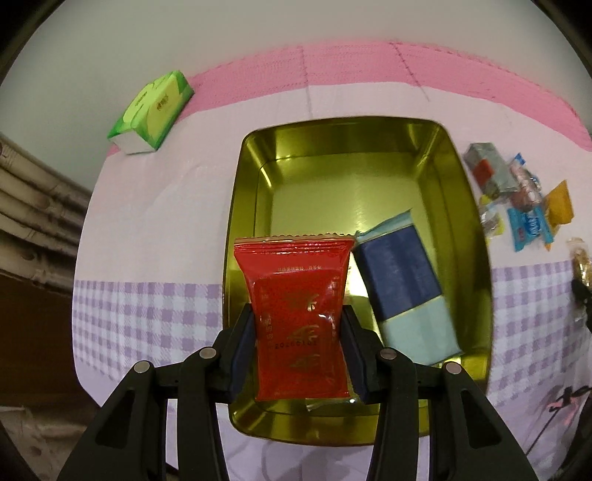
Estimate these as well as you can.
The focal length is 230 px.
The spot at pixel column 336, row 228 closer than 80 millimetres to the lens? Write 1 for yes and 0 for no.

0

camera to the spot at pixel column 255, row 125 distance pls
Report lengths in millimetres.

237 millimetres

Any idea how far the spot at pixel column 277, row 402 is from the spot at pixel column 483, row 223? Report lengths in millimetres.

227 millimetres

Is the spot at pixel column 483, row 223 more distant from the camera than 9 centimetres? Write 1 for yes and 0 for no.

1

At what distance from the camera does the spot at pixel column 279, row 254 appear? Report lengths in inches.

4.3 inches

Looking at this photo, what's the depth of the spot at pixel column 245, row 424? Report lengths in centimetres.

11.9 centimetres

